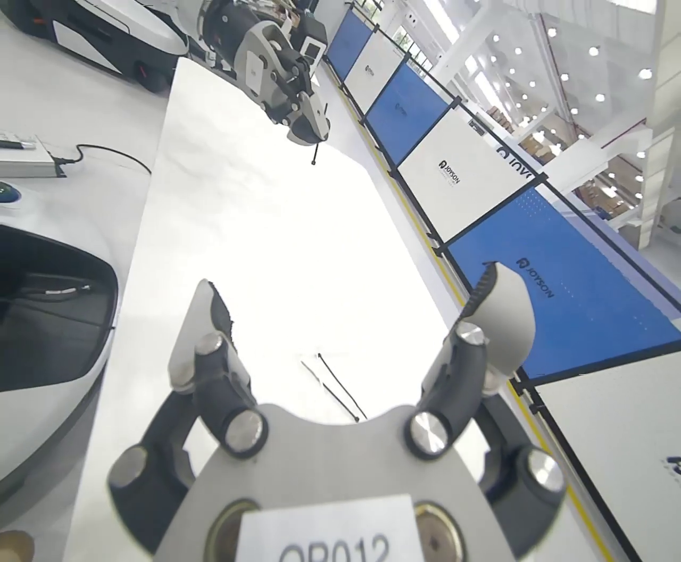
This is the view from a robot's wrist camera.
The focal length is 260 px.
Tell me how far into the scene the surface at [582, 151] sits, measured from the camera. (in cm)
431 cm
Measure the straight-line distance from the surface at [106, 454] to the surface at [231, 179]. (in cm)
37 cm
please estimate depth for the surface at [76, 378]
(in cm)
63 cm
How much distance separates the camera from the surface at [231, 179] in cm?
40 cm
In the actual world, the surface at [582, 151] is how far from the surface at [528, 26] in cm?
247 cm
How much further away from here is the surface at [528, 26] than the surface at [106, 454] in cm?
413 cm
